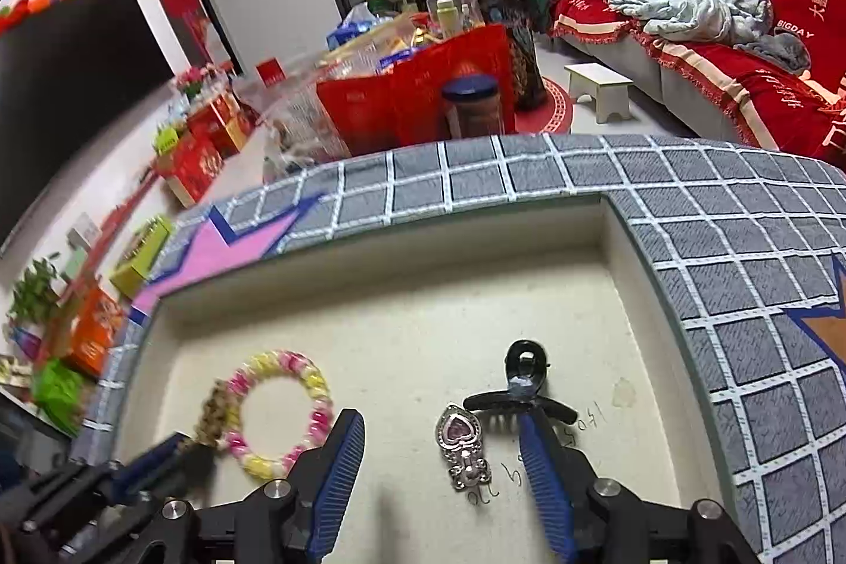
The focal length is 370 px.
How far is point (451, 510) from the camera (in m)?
0.13
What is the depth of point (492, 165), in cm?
25.0
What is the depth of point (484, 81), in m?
0.49
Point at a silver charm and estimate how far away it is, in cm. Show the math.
Pixel: (457, 428)
Opposite edges: (442, 451), (481, 440)
Size in pixels = √((481 − 442)² + (451 − 440)²) = 41 px
True size ≈ 1.6 cm
Depth = focal length × true size / size in pixels = 370 × 1.6 / 41 = 14.4 cm
